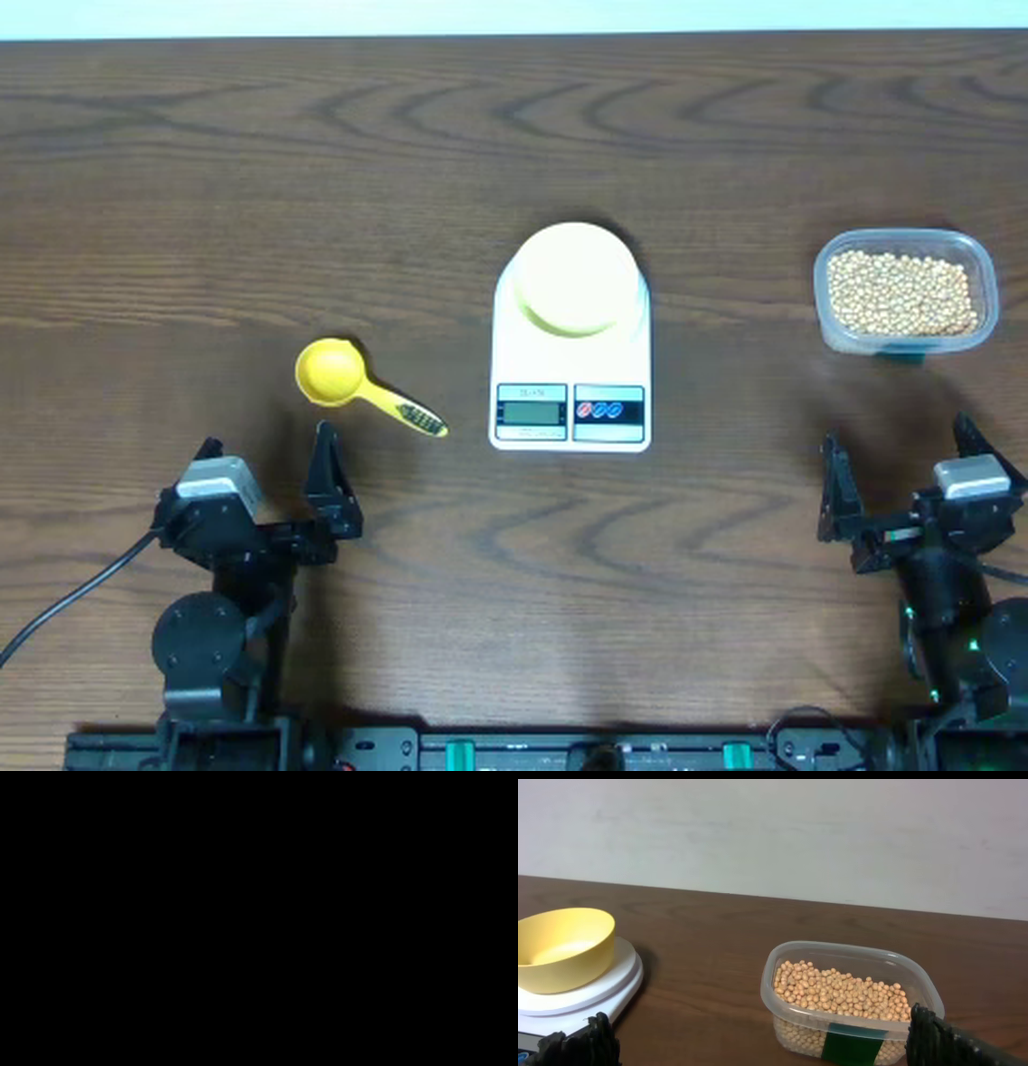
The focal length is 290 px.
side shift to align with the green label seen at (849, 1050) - 8.2 centimeters to the right
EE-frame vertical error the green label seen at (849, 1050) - 12.5 centimeters down
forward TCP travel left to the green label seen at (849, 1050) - 12.3 centimeters
